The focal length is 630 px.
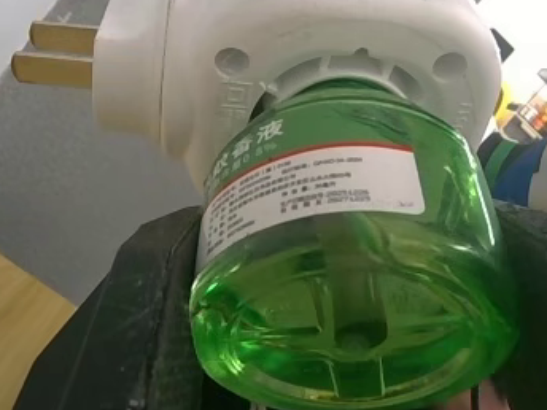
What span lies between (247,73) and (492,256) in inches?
1.90

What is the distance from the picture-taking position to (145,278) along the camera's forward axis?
7.3 cm

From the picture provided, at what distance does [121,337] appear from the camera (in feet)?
0.213

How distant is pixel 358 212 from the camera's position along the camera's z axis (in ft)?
0.234

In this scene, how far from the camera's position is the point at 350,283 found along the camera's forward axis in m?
0.072

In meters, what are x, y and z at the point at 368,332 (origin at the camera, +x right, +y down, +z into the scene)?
(0.012, 0.016, 0.078)

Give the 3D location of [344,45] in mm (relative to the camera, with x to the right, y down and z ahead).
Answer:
(11, -25, 96)

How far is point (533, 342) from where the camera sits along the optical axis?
0.076 metres

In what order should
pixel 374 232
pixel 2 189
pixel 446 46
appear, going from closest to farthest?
pixel 374 232, pixel 446 46, pixel 2 189

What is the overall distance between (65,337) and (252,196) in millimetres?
26

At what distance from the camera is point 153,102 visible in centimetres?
12.1

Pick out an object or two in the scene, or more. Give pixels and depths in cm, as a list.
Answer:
- green liquid bottle [347, 267]: 7.1 cm

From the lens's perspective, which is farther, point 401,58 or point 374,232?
point 401,58

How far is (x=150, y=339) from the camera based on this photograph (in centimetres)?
6.5

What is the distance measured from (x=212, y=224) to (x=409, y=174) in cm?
2.5

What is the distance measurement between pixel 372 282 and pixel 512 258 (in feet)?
0.069

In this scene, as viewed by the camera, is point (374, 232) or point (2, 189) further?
point (2, 189)

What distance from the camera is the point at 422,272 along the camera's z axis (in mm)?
71
